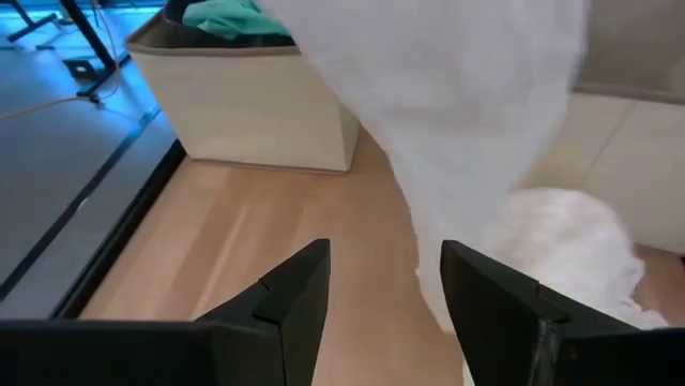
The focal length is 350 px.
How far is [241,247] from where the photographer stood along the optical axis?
1.556 feet

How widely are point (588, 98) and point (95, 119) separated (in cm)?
281.8

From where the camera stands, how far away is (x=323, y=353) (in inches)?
14.69

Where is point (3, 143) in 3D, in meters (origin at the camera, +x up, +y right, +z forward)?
(0.341, -2.206, 2.216)

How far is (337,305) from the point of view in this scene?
0.408 metres

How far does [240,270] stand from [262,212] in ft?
0.318

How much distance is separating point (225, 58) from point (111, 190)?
1830 millimetres

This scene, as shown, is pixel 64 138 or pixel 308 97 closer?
pixel 308 97

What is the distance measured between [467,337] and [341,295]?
342 millimetres

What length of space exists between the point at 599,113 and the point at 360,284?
30.5 cm

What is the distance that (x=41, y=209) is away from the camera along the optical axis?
5.908 feet

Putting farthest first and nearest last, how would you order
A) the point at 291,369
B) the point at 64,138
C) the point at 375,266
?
the point at 64,138, the point at 375,266, the point at 291,369

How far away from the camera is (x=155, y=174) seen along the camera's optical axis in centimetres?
56.3

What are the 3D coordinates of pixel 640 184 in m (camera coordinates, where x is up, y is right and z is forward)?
(0.011, 0.306, 0.355)

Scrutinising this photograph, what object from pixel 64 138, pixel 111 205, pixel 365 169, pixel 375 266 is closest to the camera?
pixel 375 266

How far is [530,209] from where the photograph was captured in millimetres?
350

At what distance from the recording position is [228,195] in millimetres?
543

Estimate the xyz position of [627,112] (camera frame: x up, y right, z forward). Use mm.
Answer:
(76, 255, 309)

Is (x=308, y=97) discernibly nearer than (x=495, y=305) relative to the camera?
No

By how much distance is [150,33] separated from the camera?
0.472 meters

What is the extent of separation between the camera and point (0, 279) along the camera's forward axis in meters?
1.535

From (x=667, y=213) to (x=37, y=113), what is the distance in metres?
3.319

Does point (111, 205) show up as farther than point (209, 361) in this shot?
Yes
